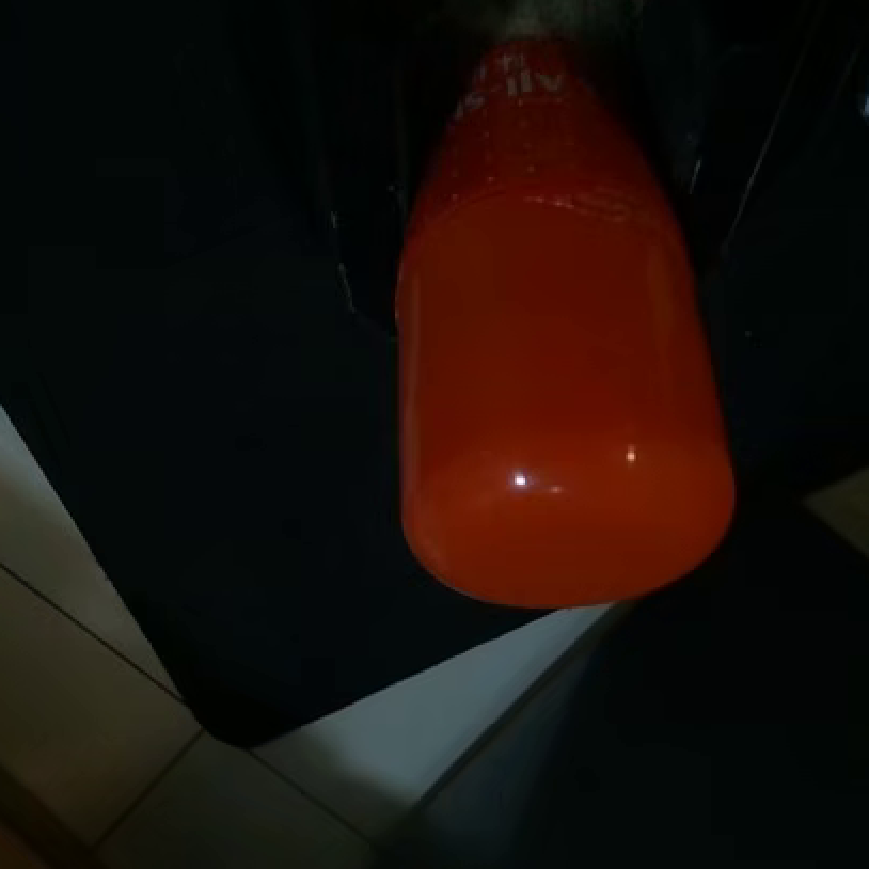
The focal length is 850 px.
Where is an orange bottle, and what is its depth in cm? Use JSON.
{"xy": [566, 372], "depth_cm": 6.2}
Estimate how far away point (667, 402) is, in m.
0.063
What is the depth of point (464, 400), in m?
0.064
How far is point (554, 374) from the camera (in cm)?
6.2
